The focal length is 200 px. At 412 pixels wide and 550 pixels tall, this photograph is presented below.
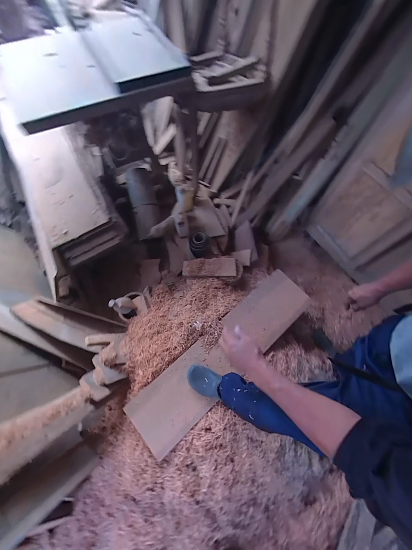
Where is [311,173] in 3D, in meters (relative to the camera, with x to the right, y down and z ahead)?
(0.623, -0.595, 1.179)

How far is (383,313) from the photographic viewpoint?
3.924 ft

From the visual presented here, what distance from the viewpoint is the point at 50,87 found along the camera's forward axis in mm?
1137

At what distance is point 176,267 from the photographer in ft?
4.864

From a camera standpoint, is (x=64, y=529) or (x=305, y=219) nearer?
(x=64, y=529)

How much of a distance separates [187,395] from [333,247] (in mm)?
1253

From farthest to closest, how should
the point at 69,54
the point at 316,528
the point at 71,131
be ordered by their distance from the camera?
the point at 71,131 → the point at 69,54 → the point at 316,528

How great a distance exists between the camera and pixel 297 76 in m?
1.060

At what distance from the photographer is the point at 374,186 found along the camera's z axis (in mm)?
998

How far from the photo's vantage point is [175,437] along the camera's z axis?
0.852 m

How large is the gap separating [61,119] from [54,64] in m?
0.423

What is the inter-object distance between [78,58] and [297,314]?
5.778ft

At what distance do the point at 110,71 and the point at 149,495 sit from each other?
204.3cm

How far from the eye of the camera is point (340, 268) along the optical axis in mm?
1443

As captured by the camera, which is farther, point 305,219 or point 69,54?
point 305,219

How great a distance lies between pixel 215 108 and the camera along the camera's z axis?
1.149 metres

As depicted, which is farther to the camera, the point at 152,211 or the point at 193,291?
the point at 152,211

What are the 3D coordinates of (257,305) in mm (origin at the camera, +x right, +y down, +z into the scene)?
(273, 160, 1063)

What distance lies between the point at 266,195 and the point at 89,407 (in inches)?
59.83

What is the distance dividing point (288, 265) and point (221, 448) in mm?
1148

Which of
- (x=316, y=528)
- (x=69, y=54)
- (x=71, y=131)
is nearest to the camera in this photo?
(x=316, y=528)

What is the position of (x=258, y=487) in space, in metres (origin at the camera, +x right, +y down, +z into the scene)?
(0.220, 0.887, 0.836)

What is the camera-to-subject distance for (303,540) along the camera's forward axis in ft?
2.959
